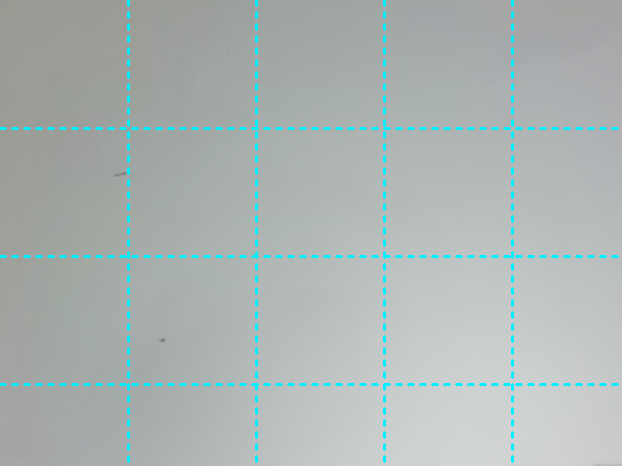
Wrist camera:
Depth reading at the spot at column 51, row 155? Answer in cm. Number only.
55.7
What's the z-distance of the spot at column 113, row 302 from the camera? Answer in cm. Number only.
47.9
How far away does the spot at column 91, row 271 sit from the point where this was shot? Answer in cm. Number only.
49.4
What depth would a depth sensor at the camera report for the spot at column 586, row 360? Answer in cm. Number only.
45.6
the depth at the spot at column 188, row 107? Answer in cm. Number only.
58.7
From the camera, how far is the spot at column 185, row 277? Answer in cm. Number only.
49.1
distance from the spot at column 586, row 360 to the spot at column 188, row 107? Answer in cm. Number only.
27.7
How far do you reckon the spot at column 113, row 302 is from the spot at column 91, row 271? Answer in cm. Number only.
2.6
